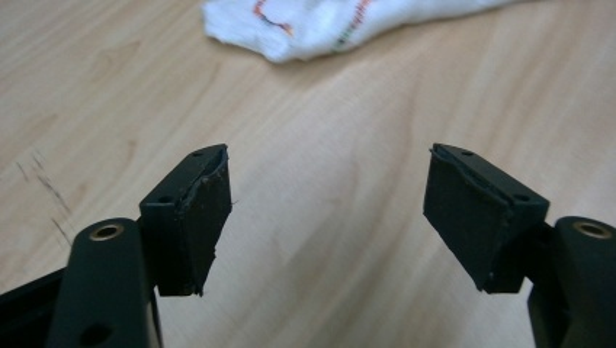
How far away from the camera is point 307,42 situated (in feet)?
0.546

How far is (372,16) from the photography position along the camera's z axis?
0.162 m

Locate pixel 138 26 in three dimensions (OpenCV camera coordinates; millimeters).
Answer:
(-113, -99, 209)

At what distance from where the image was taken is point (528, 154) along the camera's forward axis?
0.445 ft

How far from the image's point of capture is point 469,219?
79 mm

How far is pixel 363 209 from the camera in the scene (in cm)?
13.6

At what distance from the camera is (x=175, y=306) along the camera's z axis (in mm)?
132

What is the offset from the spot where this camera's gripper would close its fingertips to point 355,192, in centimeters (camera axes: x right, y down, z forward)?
(1.1, 0.6, 2.9)

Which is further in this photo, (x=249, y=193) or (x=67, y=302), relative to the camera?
(x=249, y=193)

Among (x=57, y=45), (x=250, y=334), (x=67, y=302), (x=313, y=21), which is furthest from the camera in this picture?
(x=57, y=45)

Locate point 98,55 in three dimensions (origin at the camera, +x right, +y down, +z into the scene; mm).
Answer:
(-137, -77, 204)

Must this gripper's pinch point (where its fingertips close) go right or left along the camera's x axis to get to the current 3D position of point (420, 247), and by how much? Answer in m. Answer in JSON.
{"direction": "right", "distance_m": 0.035}

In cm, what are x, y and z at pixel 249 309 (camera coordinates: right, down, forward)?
(-2.4, 5.5, 12.7)

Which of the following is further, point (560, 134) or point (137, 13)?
point (137, 13)

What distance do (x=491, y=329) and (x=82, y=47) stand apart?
277mm

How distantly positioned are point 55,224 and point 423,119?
188 millimetres

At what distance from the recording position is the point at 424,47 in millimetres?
167

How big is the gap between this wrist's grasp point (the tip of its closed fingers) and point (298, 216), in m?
0.035

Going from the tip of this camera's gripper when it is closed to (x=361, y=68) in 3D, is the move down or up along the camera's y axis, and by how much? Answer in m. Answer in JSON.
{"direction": "up", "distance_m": 0.058}

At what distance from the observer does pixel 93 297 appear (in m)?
0.052

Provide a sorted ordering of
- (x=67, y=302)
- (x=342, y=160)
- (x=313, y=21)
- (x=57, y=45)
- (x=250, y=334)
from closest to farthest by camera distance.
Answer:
1. (x=67, y=302)
2. (x=250, y=334)
3. (x=342, y=160)
4. (x=313, y=21)
5. (x=57, y=45)

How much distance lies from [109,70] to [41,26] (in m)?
0.084

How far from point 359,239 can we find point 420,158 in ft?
0.152

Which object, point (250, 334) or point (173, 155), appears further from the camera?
point (173, 155)

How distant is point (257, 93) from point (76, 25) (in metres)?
0.157

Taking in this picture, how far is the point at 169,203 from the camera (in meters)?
0.069

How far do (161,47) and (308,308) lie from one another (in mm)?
179
